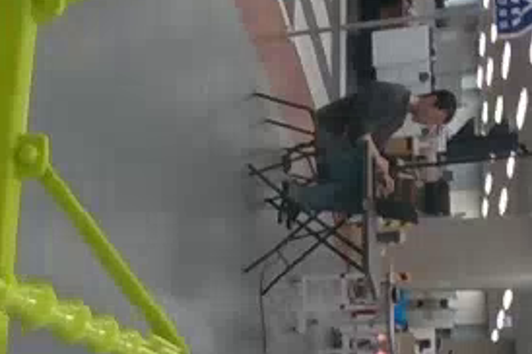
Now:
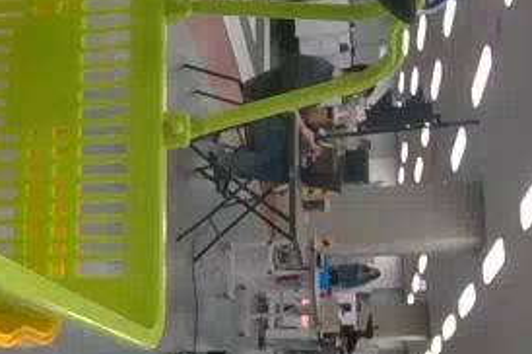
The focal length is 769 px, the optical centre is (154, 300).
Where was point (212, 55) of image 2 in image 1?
[284, 84]
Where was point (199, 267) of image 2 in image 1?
[267, 300]
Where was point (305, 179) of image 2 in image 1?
[381, 211]
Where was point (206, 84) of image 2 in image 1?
[277, 113]
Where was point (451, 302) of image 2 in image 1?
out of view
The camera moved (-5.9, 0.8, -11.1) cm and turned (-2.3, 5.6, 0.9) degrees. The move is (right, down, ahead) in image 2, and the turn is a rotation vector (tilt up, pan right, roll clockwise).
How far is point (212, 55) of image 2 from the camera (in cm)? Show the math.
Same point in image 1: (284, 84)
Lens distortion: small
Without the rotation = (284, 84) rotated by (2.3, -5.6, -0.9) degrees = (205, 52)
Shift in x = 205 - 212 = -7 px, too small to triangulate
Depth ~ 585.9 cm
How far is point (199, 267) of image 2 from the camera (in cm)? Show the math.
Same point in image 1: (267, 300)
Lens distortion: small
Without the rotation = (267, 300) rotated by (2.3, -5.6, -0.9) degrees = (191, 268)
Shift in x = 191 - 199 = -8 px, too small to triangulate
Depth ~ 526.3 cm
